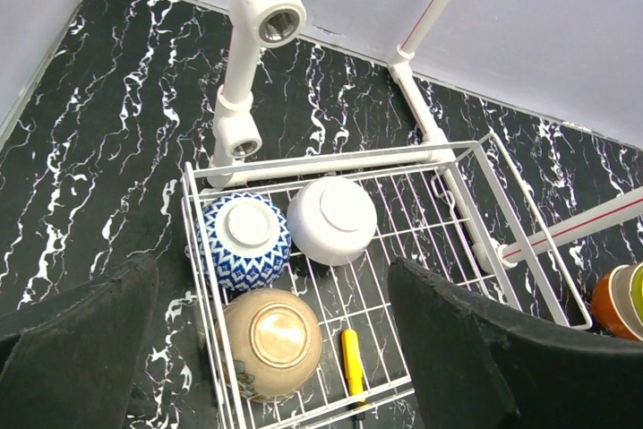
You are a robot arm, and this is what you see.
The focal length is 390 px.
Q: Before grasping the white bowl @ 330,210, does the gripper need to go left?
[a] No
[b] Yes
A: a
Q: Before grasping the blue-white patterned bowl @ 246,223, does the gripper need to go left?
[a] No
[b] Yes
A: b
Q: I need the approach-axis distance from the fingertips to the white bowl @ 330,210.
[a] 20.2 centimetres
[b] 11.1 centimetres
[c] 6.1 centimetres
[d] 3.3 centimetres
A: a
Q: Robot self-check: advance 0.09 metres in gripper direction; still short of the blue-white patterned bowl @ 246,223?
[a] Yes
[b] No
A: a
